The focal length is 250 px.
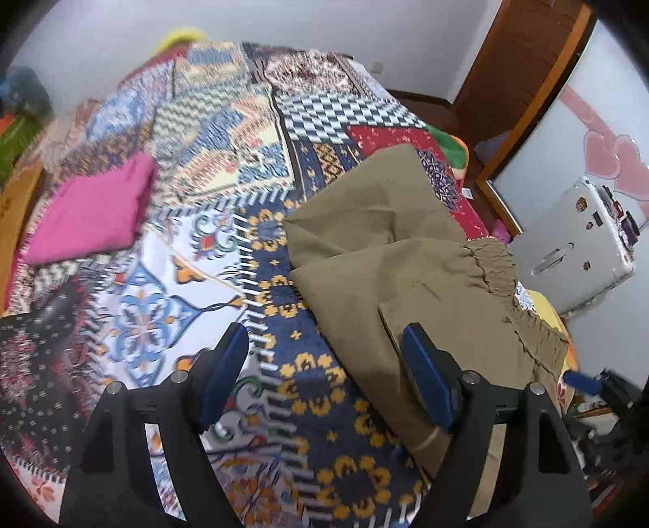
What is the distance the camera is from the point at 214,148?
0.240 metres

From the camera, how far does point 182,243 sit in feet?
0.655

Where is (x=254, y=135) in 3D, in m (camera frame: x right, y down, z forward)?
(-0.082, -0.145, 0.253)

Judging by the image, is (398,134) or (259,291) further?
(398,134)

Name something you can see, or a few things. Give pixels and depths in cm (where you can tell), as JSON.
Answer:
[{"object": "pink folded cloth", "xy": [90, 212]}, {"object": "grey suitcase", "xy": [577, 252]}, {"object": "gathered elastic waistband", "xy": [498, 268], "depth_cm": 17.4}, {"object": "bed", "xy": [171, 252], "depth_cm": 19.4}, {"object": "pants", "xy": [390, 252], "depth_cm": 17.1}]

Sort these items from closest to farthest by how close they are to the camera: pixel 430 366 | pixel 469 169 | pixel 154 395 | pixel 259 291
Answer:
pixel 154 395
pixel 430 366
pixel 259 291
pixel 469 169

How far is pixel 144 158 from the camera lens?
268 mm

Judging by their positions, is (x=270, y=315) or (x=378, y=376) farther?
(x=270, y=315)

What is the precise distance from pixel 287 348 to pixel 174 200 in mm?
177

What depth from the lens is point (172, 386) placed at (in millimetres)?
62

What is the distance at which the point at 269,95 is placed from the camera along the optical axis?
308mm

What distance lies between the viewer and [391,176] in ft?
0.719

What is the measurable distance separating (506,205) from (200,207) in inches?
56.19

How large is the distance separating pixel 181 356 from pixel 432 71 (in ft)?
7.519

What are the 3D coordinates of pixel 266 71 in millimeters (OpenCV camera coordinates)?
(-112, -358, 359)

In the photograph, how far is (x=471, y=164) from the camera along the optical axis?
4.397ft

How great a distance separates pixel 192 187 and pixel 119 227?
0.337ft

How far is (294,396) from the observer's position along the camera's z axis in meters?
0.132
